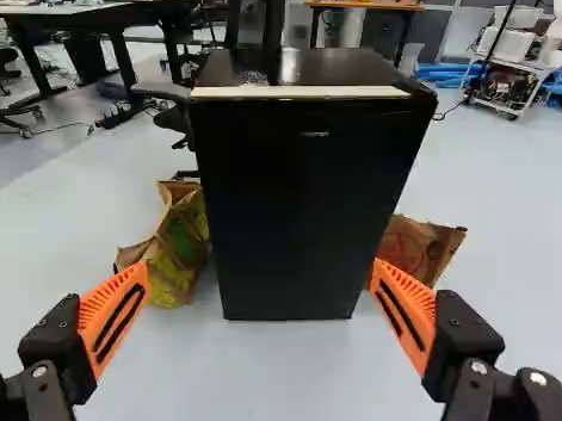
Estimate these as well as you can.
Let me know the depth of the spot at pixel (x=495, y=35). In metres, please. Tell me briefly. Looks like 2.24 m.
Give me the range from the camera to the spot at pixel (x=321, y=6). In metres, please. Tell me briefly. Around 2.74 m.
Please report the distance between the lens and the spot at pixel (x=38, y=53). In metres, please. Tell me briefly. Looks like 3.72 m.
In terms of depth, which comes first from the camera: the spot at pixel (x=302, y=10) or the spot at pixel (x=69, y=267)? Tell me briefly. Pretty sure it's the spot at pixel (x=69, y=267).
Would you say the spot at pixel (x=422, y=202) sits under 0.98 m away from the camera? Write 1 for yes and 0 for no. 0
